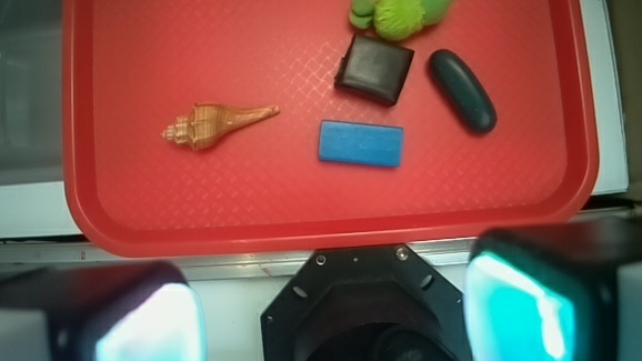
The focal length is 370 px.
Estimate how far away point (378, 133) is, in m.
0.268
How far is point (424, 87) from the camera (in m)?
0.283
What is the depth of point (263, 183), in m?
0.279
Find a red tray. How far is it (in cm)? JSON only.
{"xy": [78, 82], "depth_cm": 27.1}
